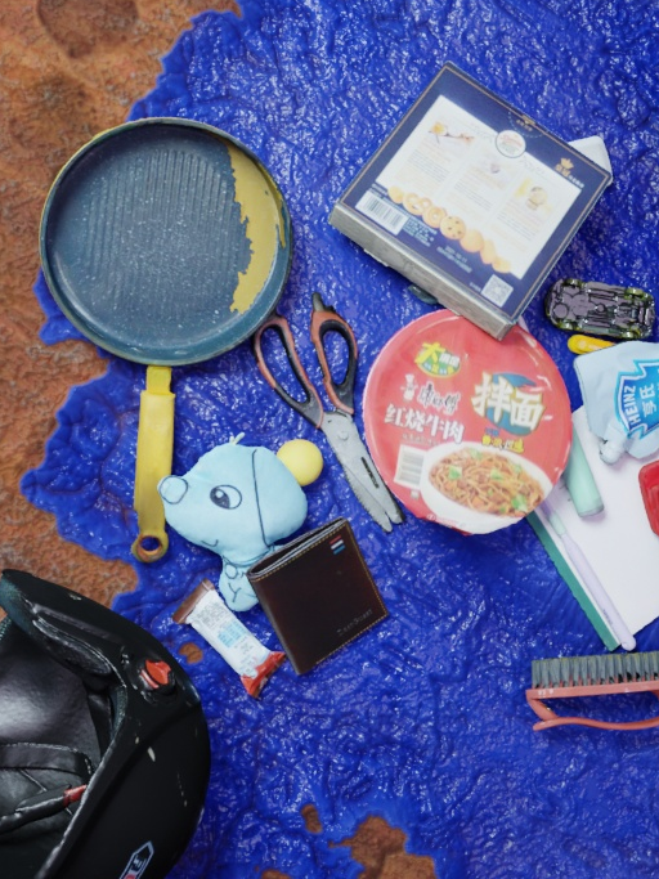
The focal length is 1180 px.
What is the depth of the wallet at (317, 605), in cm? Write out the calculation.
Edge pixels: (290, 542), (344, 646)
Real size: about 9.9 cm
Size in pixels = sqrt((344 - 290)^2 + (646 - 542)^2) = 117 px
Depth = focal length * real size / size in pixels = 1180 * 9.9 / 117 = 99.8 cm
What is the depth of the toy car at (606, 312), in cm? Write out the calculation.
Edge pixels: (544, 301), (655, 318)
Real size: about 10.4 cm
Size in pixels = sqrt((655 - 544)^2 + (318 - 301)^2) = 112 px
Depth = focal length * real size / size in pixels = 1180 * 10.4 / 112 = 109.6 cm
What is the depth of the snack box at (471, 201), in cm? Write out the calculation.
Edge pixels: (383, 140), (559, 260)
Real size: about 18.4 cm
Size in pixels = sqrt((559 - 383)^2 + (260 - 140)^2) = 213 px
Depth = focal length * real size / size in pixels = 1180 * 18.4 / 213 = 101.9 cm
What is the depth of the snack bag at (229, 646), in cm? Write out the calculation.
Edge pixels: (188, 596), (270, 676)
Real size: about 9.7 cm
Size in pixels = sqrt((270 - 188)^2 + (676 - 596)^2) = 115 px
Depth = focal length * real size / size in pixels = 1180 * 9.7 / 115 = 99.5 cm
